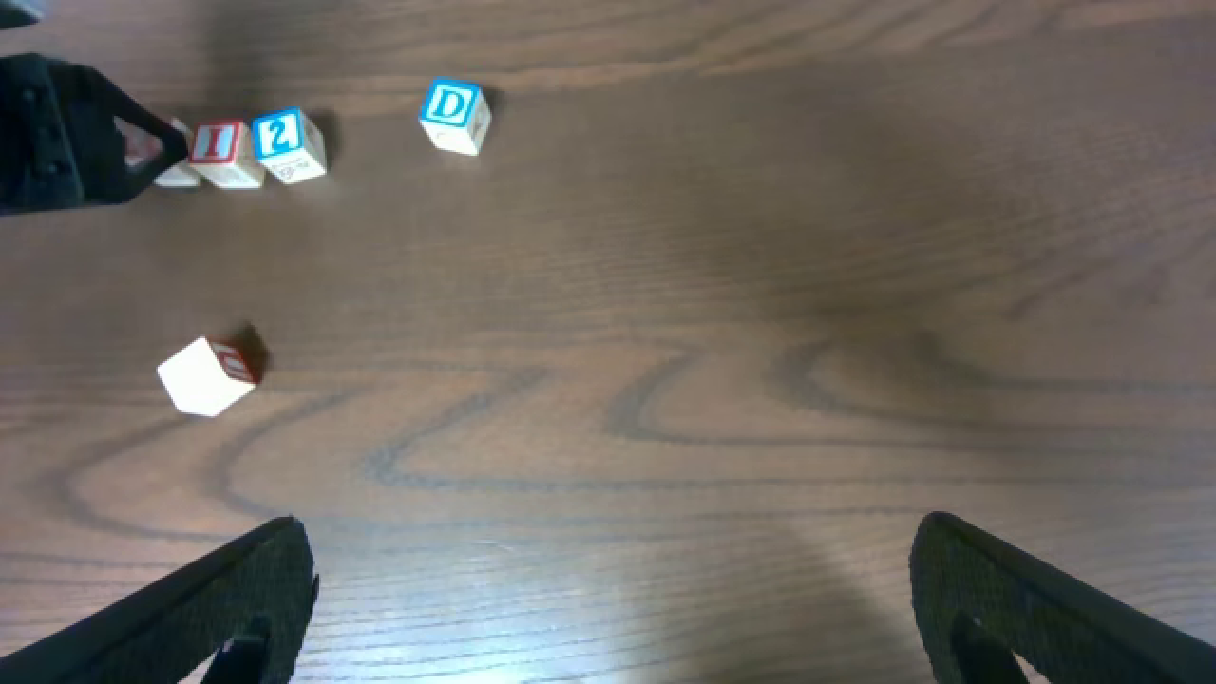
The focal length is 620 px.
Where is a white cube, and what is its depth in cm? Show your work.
Pixel: (204, 373)
Edges: (186, 349), (227, 408)
Size in pixels = √((227 − 186)² + (408 − 349)²) = 72 px
Real size ≈ 3.9 cm
Depth = focal length × real size / size in pixels = 620 × 3.9 / 72 = 33.6 cm
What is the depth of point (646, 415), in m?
0.34
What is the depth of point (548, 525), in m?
0.33
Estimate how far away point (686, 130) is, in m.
0.38
